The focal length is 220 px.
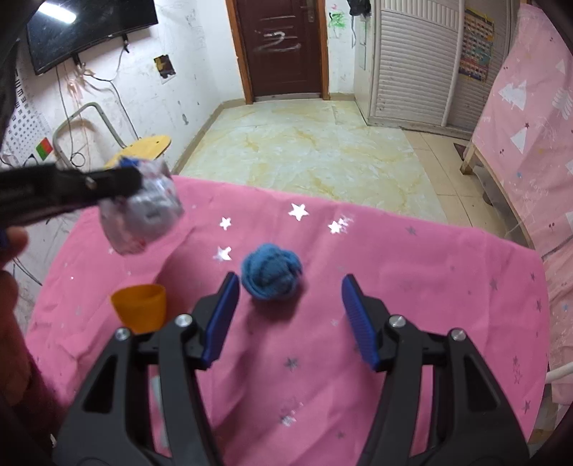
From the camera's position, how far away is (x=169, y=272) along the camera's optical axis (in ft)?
0.502

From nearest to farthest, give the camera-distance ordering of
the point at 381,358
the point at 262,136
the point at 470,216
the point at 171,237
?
the point at 381,358 < the point at 171,237 < the point at 470,216 < the point at 262,136

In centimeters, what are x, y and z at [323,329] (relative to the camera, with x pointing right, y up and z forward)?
(2.0, -6.3, 12.2)

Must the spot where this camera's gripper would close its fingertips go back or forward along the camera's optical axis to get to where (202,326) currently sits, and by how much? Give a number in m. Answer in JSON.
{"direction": "back", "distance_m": 0.057}

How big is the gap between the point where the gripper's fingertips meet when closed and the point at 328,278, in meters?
0.028

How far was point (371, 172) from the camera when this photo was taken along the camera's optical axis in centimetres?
131.3

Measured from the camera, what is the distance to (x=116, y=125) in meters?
0.820

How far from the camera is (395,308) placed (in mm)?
124

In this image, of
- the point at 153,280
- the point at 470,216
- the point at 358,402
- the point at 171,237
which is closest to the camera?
the point at 358,402

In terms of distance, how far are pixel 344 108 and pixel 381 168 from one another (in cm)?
97.1

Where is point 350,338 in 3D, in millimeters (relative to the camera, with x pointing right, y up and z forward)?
(36, -68, 117)

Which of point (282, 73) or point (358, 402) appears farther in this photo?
point (282, 73)

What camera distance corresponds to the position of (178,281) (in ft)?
0.486

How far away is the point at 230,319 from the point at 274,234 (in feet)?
0.270

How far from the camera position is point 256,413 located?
0.092 metres

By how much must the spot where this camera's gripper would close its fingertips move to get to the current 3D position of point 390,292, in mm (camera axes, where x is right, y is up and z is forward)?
(65, -8, 2)

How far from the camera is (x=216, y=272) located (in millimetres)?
151

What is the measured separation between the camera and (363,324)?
8.0cm

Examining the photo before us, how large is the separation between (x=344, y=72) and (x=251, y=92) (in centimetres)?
101.5

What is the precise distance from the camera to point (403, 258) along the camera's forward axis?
0.469 ft

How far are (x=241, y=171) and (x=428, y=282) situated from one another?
4.719 feet

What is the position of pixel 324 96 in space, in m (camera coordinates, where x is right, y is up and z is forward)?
(0.371, 1.378, 2.037)

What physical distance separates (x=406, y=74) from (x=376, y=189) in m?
1.032

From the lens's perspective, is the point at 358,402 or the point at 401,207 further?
the point at 401,207

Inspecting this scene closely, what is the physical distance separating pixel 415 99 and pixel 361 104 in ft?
1.797

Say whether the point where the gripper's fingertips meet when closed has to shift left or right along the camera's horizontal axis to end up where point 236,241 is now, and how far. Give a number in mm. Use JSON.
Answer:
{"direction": "left", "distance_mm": 42}

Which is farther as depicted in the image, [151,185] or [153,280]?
[153,280]
